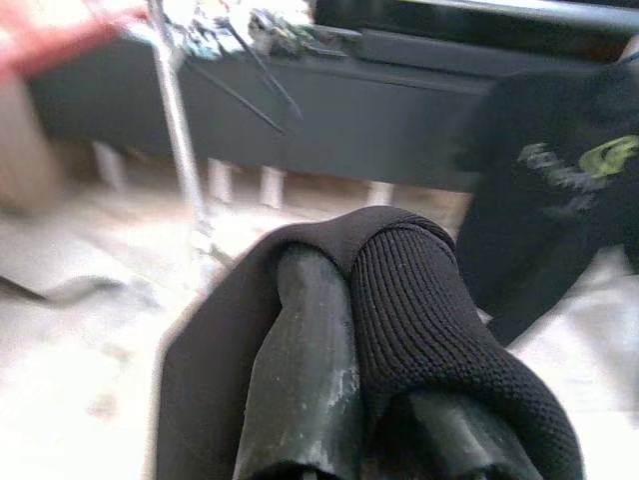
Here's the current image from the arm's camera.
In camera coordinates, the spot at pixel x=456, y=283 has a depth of 7.5 centimetres.
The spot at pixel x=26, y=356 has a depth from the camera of 88.0 centimetres.
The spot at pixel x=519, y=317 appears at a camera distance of 84.3 centimetres.
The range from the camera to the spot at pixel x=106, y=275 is 108.7 centimetres.
